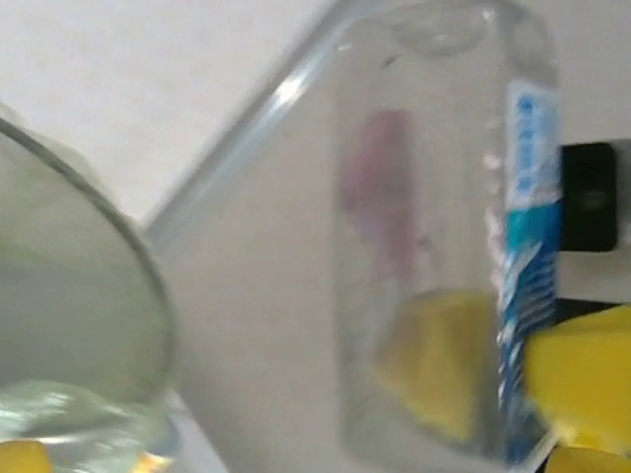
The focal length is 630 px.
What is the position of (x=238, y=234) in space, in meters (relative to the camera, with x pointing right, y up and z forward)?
(-0.110, 0.002, 0.891)

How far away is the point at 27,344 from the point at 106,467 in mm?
187

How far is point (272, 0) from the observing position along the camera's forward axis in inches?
29.34

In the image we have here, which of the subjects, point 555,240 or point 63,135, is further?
point 63,135

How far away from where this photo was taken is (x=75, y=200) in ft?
1.39

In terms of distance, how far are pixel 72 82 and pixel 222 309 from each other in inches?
14.90

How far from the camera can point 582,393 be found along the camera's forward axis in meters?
0.16

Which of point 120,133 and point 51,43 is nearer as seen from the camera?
point 51,43

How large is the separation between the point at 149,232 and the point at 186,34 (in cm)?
32.9

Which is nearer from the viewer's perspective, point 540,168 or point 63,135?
point 540,168

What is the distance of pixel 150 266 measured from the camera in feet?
1.35

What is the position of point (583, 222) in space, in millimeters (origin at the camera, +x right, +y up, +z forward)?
(101, 5, 239)

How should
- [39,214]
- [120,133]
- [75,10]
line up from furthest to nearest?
[120,133] > [75,10] > [39,214]

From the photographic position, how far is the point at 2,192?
0.42m

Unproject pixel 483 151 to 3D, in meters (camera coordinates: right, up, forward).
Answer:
(0.037, 0.019, 0.143)

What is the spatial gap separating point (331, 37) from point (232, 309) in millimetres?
389

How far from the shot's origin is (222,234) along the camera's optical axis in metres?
0.90

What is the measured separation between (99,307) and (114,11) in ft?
1.12

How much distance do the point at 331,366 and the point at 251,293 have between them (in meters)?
0.16

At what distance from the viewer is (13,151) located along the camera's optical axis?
41.5 centimetres

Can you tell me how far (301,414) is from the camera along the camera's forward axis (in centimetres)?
81.5

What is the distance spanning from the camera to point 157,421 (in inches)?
11.91

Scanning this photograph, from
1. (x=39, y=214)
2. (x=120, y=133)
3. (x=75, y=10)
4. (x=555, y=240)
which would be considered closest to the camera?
(x=555, y=240)
